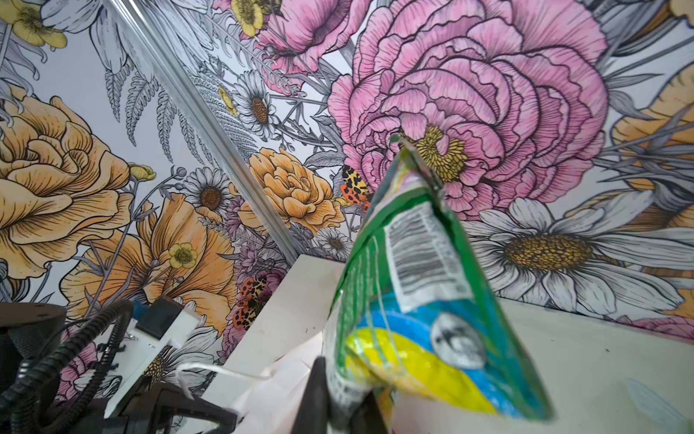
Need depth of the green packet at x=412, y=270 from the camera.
Maybe 6.8 cm.
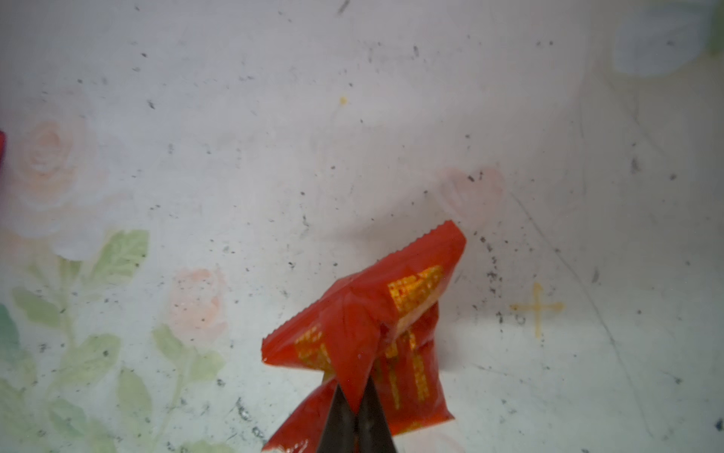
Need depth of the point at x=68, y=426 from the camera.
Maybe 17.7 cm.
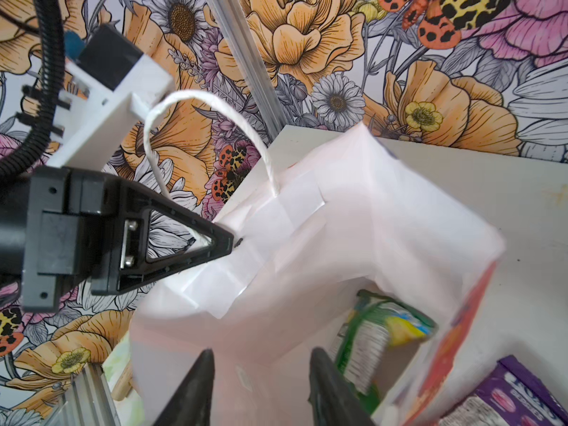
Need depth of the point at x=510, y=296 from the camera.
Maybe 30.6 cm.
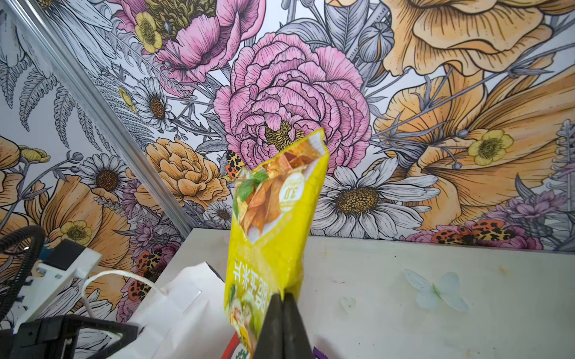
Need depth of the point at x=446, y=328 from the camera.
Maybe 38.5 cm.
